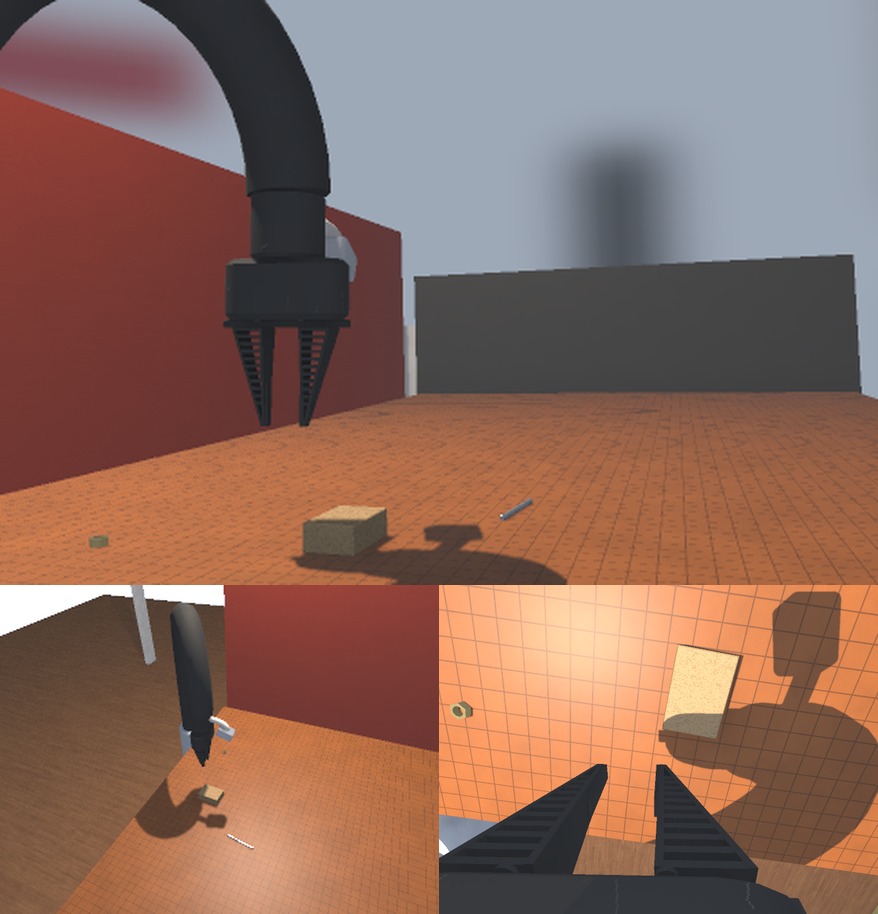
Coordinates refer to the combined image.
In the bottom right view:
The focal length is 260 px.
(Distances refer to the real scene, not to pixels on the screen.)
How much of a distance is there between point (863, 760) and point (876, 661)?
83 mm

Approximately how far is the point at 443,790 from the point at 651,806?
0.683 feet

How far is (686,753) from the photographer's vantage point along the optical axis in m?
0.232

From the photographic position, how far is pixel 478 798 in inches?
10.32

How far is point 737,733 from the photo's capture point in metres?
0.222

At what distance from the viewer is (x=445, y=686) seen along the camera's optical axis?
0.718 feet

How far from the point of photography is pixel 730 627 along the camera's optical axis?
0.627ft

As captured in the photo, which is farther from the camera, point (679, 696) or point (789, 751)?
point (789, 751)

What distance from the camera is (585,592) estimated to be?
0.613 feet

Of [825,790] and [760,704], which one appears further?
[825,790]

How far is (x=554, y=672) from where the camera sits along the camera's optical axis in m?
0.210

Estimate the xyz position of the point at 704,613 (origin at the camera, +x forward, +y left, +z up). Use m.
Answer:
(0.188, -0.033, 0.098)

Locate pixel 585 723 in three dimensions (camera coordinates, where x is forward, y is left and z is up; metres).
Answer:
(0.226, 0.063, 0.022)

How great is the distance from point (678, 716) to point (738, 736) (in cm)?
6.2

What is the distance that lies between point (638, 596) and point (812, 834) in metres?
0.264

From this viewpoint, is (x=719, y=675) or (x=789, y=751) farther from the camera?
(x=789, y=751)

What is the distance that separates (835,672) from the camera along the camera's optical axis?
200 millimetres
